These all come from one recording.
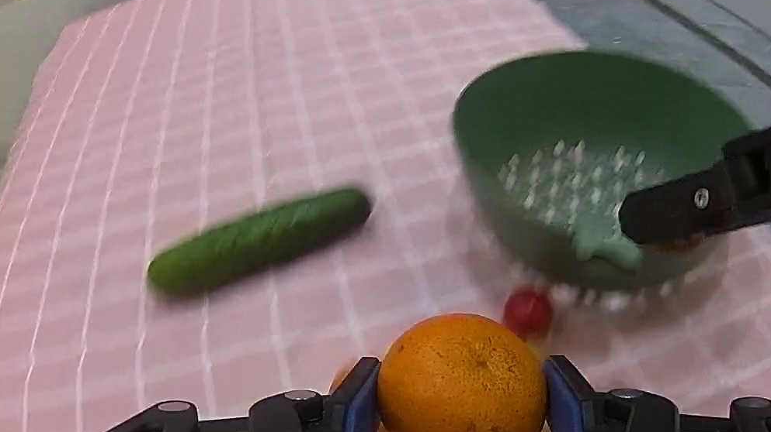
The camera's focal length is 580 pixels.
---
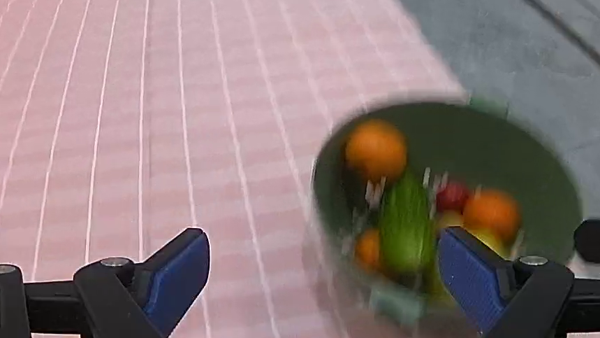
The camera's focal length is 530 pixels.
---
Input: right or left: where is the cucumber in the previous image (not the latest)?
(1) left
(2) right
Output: 1
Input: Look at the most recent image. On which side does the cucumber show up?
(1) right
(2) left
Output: 1
